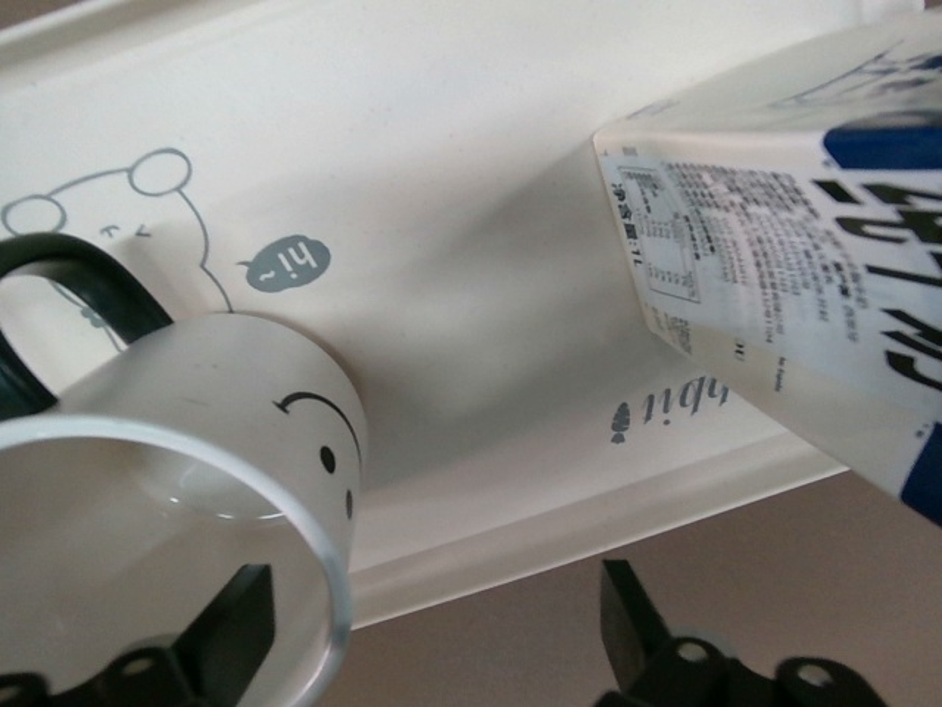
To get the tool pointing straight at the cup at pixel 112,497, which way do I go and by how much? Give it in centimeters. Return JSON. Use signs: + is right and up.
=> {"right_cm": -10.8, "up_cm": 1.6}
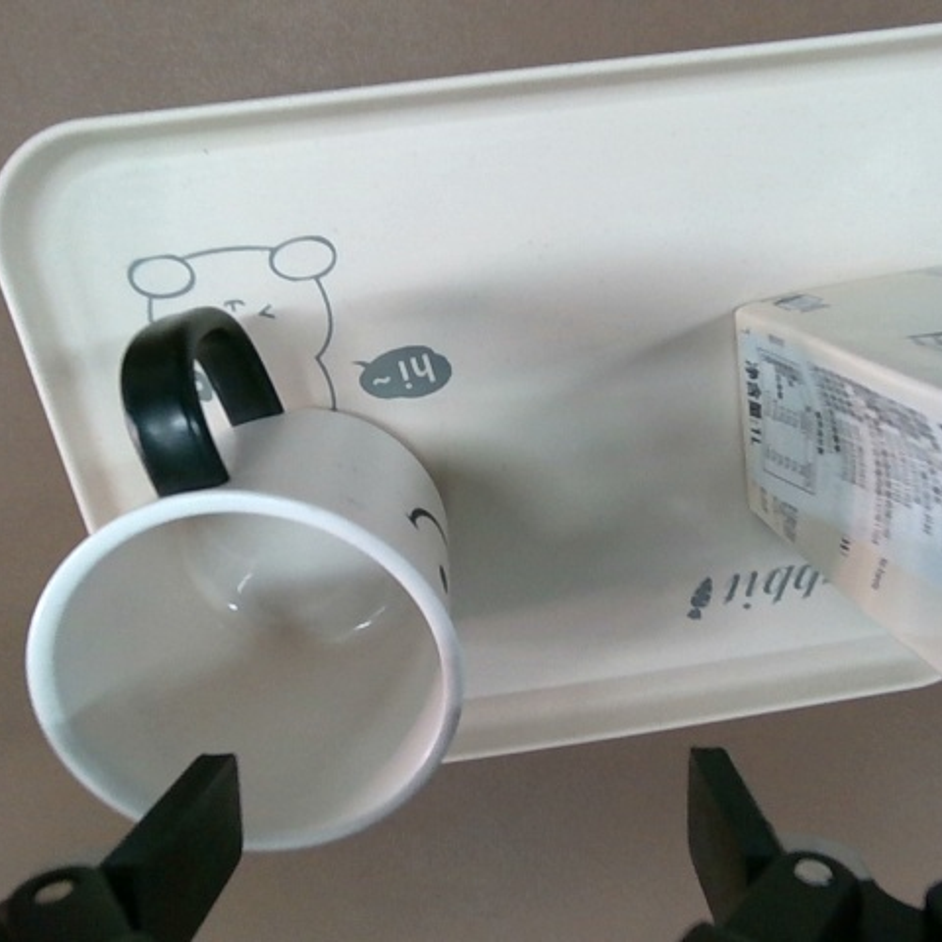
To get the tool pointing straight at the tray at pixel 499,265, which way do I go and by how much? Give it in centimeters. Return JSON. Use signs: + is right and up.
=> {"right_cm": 0.5, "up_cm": 12.0}
